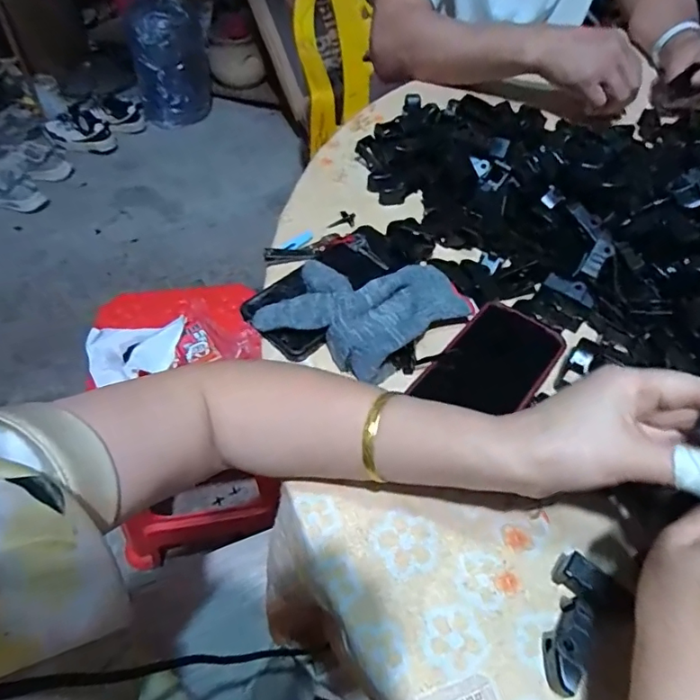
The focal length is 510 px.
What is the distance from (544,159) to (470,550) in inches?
15.29

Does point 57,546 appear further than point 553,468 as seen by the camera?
No

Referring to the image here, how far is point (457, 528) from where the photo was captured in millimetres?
341

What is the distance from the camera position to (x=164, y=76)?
7.276 feet

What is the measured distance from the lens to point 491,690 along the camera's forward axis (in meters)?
0.286

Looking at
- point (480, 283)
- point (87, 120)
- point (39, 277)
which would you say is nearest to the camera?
point (480, 283)

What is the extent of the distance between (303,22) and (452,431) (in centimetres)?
140.5

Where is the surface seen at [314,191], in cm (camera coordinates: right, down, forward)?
(-3.9, -17.2, 55.3)

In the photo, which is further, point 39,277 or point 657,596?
point 39,277

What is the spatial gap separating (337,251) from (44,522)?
33.7 cm

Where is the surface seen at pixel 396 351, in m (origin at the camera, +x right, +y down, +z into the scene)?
(0.036, 0.001, 0.398)

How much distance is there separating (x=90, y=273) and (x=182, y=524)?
3.565 ft

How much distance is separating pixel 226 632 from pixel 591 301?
18.61 inches

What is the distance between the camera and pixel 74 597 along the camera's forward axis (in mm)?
237

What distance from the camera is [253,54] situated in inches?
93.72

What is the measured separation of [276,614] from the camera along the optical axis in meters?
0.463

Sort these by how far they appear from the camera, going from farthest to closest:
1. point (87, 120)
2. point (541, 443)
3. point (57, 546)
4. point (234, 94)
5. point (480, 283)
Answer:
1. point (234, 94)
2. point (87, 120)
3. point (480, 283)
4. point (541, 443)
5. point (57, 546)

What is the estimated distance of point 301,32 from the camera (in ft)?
4.414

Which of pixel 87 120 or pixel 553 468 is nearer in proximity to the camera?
pixel 553 468

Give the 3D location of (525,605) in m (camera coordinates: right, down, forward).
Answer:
(0.108, 0.158, 0.315)

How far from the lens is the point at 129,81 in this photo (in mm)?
2370

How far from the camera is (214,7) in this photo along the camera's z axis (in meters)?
2.301

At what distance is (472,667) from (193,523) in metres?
0.772
